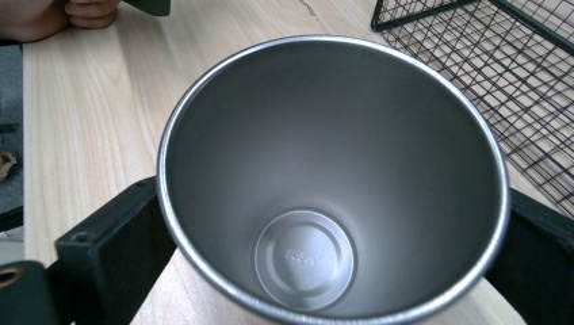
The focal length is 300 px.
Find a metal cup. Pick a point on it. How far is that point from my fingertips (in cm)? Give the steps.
Where the fingertips would meet: at (309, 179), depth ≈ 11.2 cm
Metal cup: at (332, 172), depth ≈ 11.7 cm
Ahead = object depth - fingertip depth = 11.7 - 11.2 = 0.5 cm
Right of the fingertips ≈ 0.9 cm
Down from the fingertips ≈ -0.2 cm
Straight-line distance = sqrt(ahead^2 + right^2 + down^2) = sqrt(0.5^2 + 0.9^2 + (-0.2)^2) = 1.0 cm
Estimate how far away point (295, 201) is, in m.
0.128
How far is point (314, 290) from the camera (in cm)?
10.9
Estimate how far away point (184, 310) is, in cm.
15.3
